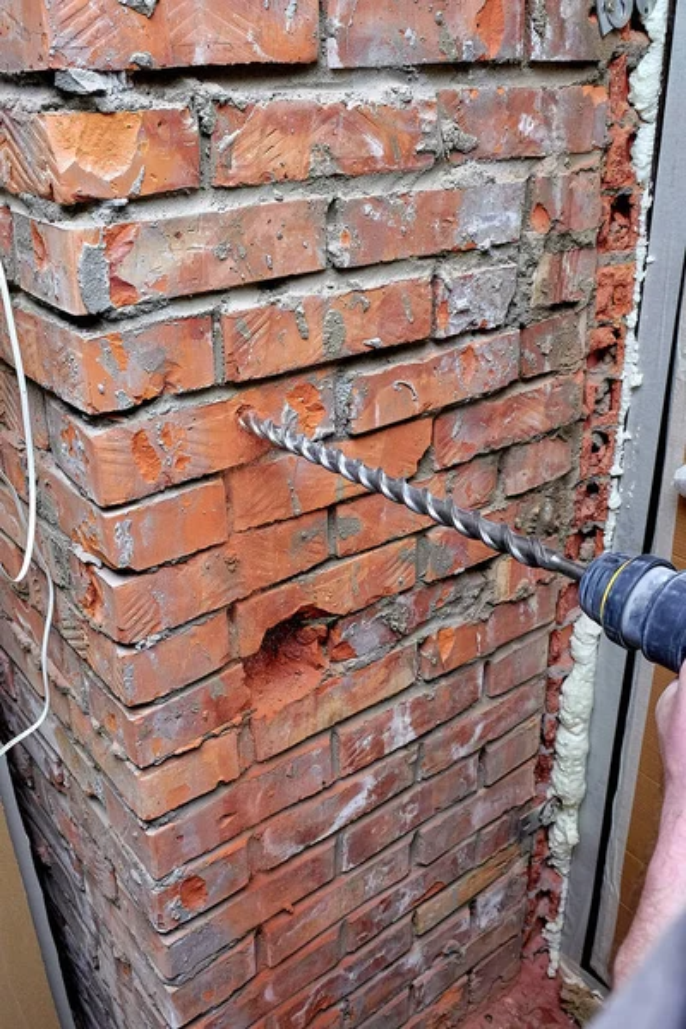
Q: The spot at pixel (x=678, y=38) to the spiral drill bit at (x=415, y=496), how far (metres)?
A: 0.506 metres
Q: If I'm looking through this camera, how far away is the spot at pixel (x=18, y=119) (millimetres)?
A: 902 millimetres
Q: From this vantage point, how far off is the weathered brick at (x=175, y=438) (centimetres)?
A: 96.6 centimetres
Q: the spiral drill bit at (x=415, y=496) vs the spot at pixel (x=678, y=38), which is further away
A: The spot at pixel (x=678, y=38)
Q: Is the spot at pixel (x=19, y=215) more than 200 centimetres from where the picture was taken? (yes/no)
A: No
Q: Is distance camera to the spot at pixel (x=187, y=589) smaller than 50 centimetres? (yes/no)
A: No
